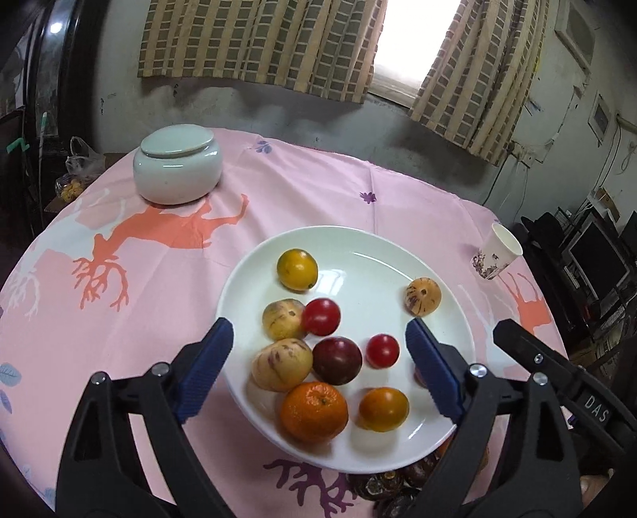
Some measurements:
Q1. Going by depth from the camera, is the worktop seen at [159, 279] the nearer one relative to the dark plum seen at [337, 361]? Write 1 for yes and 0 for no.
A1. 0

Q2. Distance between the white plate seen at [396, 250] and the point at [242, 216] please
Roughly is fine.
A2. 200 millimetres.

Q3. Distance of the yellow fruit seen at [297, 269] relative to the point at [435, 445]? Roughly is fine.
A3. 199 millimetres.

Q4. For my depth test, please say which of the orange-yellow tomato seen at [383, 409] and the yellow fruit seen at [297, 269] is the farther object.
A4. The yellow fruit.

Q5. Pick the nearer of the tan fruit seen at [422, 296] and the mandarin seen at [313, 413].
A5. The mandarin.

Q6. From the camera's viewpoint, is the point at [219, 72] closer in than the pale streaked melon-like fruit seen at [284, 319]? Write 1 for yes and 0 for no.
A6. 0

